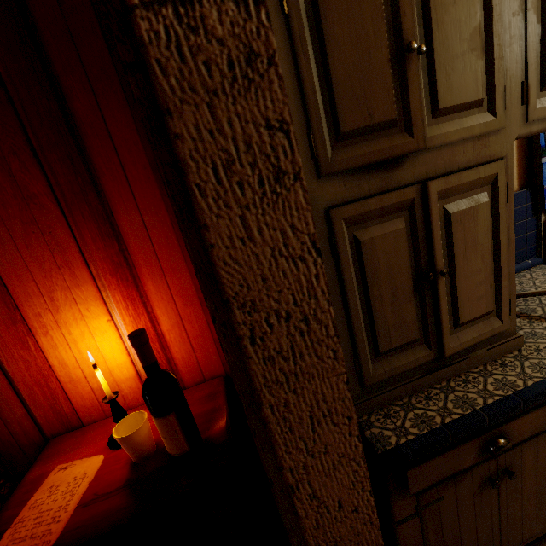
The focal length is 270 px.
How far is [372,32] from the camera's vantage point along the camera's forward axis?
0.65 m

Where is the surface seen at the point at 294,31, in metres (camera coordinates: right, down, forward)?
(0.05, -0.56, 0.63)

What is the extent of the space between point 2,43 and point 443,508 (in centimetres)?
210

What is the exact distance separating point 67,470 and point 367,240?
1.32m

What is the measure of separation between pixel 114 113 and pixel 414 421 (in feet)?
4.84

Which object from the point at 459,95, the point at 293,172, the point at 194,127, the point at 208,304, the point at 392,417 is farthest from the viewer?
the point at 392,417

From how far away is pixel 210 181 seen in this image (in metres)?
0.50

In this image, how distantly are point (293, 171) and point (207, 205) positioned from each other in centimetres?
18

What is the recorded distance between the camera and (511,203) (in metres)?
0.88

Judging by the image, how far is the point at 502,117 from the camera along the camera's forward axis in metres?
0.80

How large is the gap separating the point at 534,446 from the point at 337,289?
0.89 m

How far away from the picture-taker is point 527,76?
2.59ft

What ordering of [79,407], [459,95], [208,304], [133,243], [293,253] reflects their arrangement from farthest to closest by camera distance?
[79,407]
[133,243]
[459,95]
[208,304]
[293,253]

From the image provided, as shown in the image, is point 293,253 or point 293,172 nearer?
point 293,172

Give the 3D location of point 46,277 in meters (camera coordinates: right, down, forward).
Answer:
(-0.89, 0.02, 1.07)

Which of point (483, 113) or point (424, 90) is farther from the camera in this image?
point (483, 113)

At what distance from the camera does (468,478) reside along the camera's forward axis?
0.88 metres

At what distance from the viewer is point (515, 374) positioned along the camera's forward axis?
2.99 feet

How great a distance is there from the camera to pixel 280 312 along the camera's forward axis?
589 millimetres

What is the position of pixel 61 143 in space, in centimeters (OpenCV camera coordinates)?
(-77, -47, 99)

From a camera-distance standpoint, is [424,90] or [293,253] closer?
[293,253]

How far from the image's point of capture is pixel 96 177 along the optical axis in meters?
1.04

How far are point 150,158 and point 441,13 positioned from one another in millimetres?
1004
